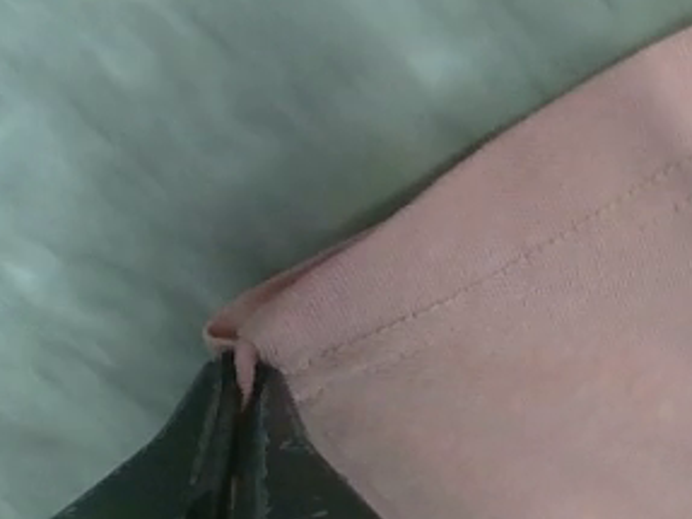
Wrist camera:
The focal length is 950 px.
Input: Report the depth value at the surface at (x=116, y=510).
A) 86mm
B) 178mm
Output: A
Input: Distance from camera: which is greater, the surface at (x=348, y=133) or the surface at (x=167, y=515)?
A) the surface at (x=167, y=515)
B) the surface at (x=348, y=133)
Output: B
Input: how far between the surface at (x=408, y=6) and the surface at (x=116, y=510)
A) 57mm
B) 86mm
C) 194mm
D) 129mm
Output: B
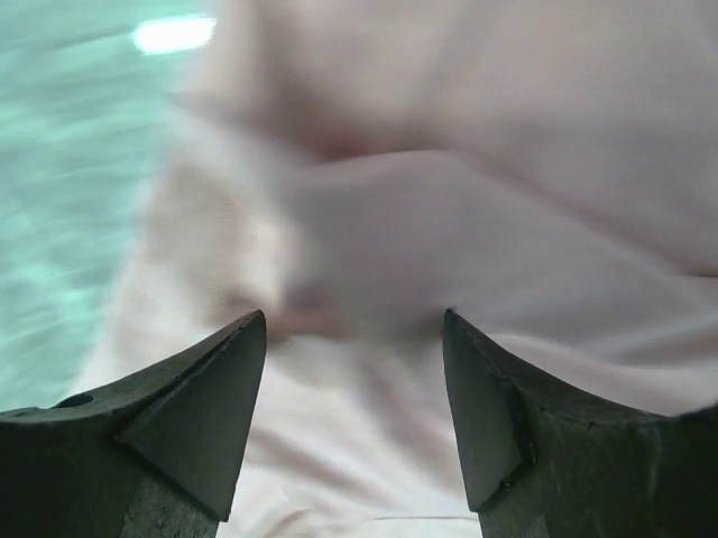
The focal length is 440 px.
Input: Report the depth value at the surface at (x=408, y=298).
A) 97mm
B) 39mm
C) 153mm
D) 61mm
Output: C
Input: Distance from camera: which is greater, the surface at (x=559, y=444) or the surface at (x=647, y=339)?
A) the surface at (x=559, y=444)
B) the surface at (x=647, y=339)
Output: B
Input: how far between the surface at (x=195, y=201) and the surface at (x=408, y=298)
A) 83mm
B) 39mm
Output: A
